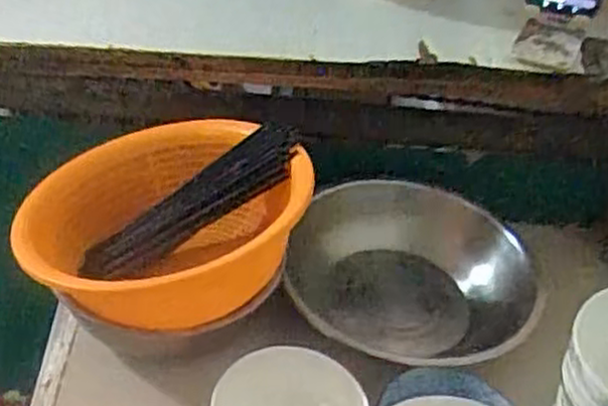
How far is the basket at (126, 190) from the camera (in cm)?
77.4
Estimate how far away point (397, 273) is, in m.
0.765
